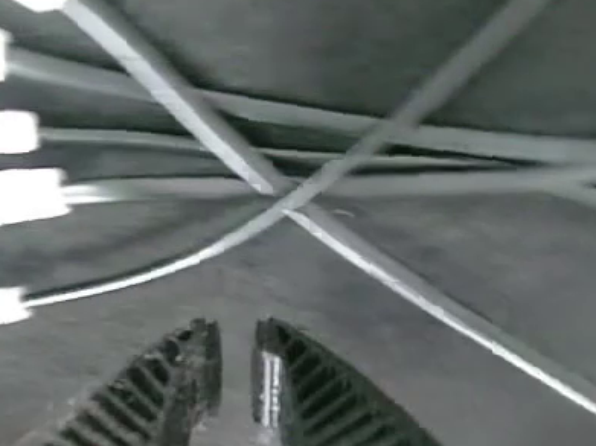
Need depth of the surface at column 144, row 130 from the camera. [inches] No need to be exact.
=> The camera is 5 inches from the surface at column 144, row 130.
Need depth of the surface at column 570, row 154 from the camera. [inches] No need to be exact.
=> The camera is 5 inches from the surface at column 570, row 154.
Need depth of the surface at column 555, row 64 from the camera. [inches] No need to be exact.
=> The camera is 5 inches from the surface at column 555, row 64.
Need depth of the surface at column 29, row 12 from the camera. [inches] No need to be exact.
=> The camera is 5 inches from the surface at column 29, row 12.
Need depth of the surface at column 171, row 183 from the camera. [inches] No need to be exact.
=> The camera is 6 inches from the surface at column 171, row 183.
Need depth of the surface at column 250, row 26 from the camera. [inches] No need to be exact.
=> The camera is 5 inches from the surface at column 250, row 26.
